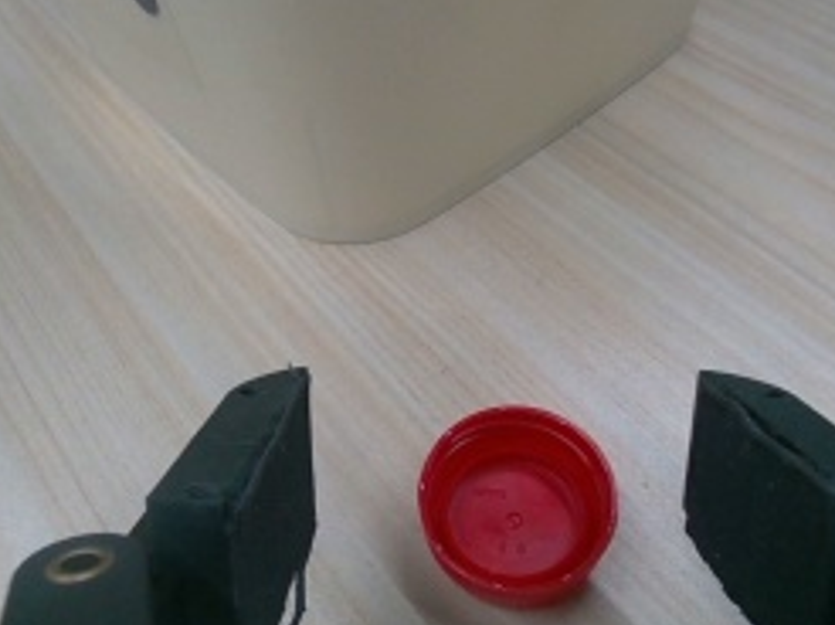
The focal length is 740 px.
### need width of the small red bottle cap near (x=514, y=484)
0.033m.

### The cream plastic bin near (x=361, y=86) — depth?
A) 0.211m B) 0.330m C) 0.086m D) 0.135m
D)

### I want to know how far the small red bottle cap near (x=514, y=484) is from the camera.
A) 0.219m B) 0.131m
B)

